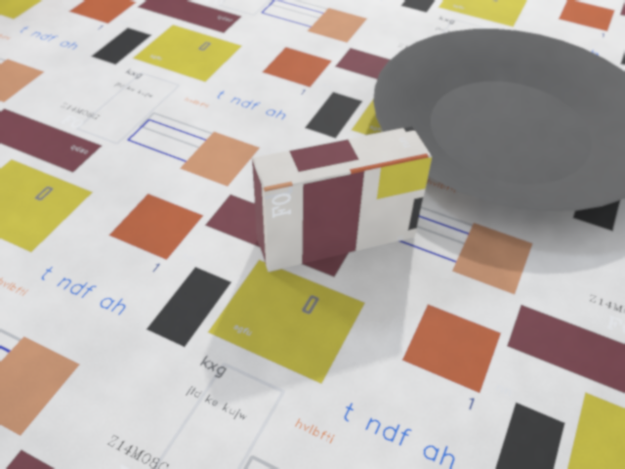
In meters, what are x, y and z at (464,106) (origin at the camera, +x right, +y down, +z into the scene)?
(0.106, -0.089, 0.453)

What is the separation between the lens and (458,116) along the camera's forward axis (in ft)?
1.463

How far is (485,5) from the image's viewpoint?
55.2cm

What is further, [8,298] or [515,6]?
[515,6]

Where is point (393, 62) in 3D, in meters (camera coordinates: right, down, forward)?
(0.056, -0.120, 0.455)

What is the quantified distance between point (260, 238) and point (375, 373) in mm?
98

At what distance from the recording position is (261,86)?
1.544 ft

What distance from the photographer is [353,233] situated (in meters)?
0.356

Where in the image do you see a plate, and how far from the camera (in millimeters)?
(512,116), 447 millimeters

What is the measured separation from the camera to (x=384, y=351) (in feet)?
1.074

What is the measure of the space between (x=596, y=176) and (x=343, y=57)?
205 millimetres

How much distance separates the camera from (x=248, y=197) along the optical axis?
15.60 inches

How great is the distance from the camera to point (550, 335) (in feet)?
1.101

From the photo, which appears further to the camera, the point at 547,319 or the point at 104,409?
the point at 547,319

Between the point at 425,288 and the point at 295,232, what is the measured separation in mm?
78

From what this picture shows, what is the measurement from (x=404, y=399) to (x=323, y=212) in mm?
101

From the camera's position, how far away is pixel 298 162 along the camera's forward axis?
0.324 m

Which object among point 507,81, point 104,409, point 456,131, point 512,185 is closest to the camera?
point 104,409
